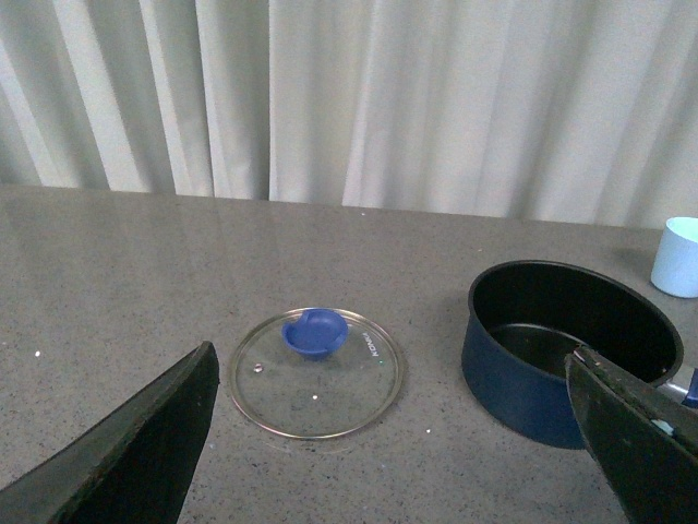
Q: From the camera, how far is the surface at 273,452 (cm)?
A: Roughly 34.7 centimetres.
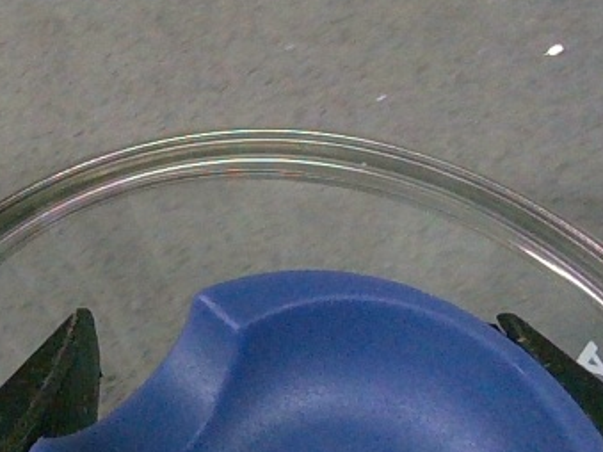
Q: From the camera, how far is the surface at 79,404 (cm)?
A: Roughly 8.7 centimetres.
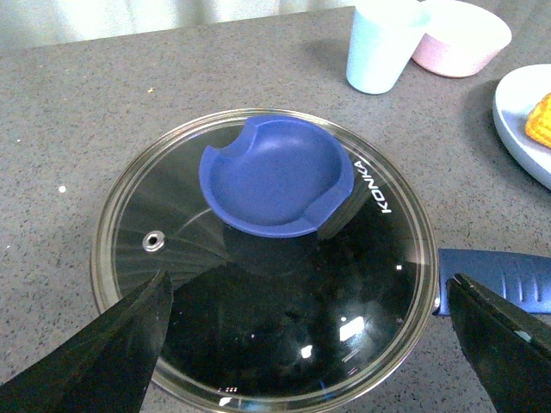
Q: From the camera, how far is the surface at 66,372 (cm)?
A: Roughly 6.3 centimetres.
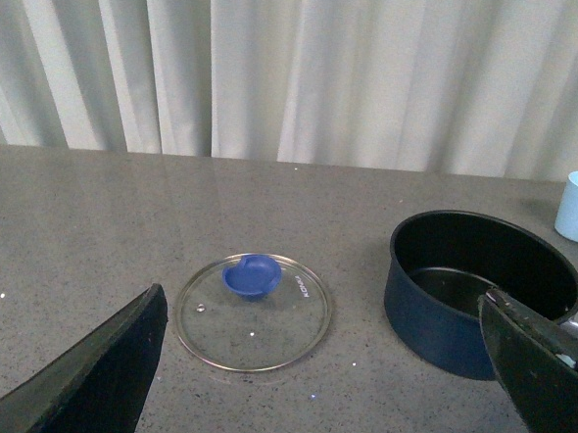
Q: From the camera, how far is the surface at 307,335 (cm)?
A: Roughly 39.4 centimetres.
